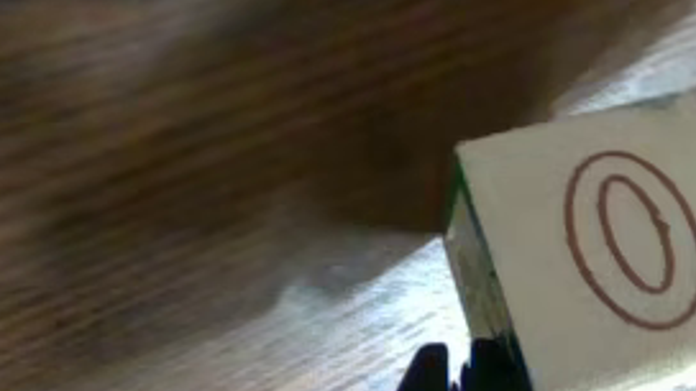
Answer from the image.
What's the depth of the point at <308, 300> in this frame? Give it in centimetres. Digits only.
11.0
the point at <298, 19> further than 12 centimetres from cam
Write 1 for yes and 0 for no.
0
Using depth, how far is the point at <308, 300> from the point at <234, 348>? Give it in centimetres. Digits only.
1.1
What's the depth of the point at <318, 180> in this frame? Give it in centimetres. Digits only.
10.4
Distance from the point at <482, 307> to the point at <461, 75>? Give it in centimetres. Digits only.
3.2
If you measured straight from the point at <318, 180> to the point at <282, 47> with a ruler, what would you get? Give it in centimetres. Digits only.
1.8
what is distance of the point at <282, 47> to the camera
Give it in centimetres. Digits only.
9.6
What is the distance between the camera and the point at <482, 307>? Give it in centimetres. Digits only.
9.7
